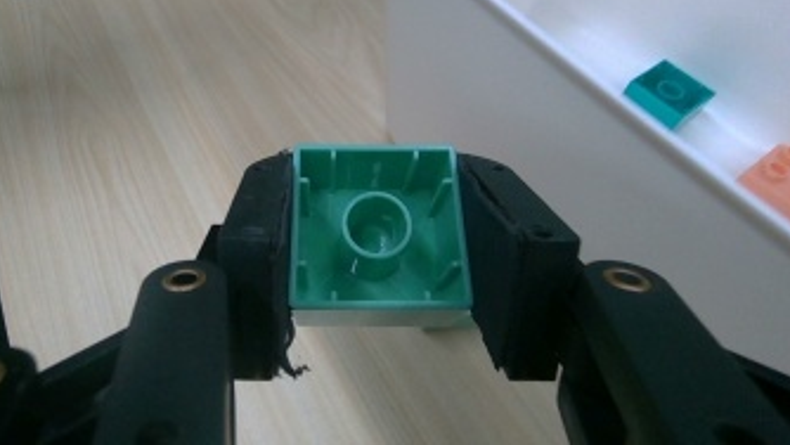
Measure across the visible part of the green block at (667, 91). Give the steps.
Real size ≈ 3.2 cm
Edges: (646, 74), (694, 112)
Size in the image = √((694 − 646)² + (112 − 74)²) = 61 px
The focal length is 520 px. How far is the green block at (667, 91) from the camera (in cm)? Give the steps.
Distance from the camera = focal length × real size / size in the image = 520 × 3.2 / 61 = 27.3 cm
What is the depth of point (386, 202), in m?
0.096
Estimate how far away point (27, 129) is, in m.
0.327
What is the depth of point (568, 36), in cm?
32.4
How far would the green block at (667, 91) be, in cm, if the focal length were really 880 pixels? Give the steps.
Distance from the camera = focal length × real size / size in the image = 880 × 3.2 / 61 = 46.2 cm
